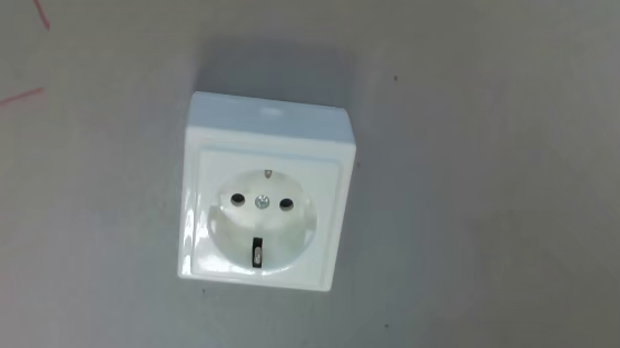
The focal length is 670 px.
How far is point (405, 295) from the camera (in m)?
0.322
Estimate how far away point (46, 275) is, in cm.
31.5
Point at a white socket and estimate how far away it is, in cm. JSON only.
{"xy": [267, 162], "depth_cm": 23.5}
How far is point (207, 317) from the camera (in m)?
0.327
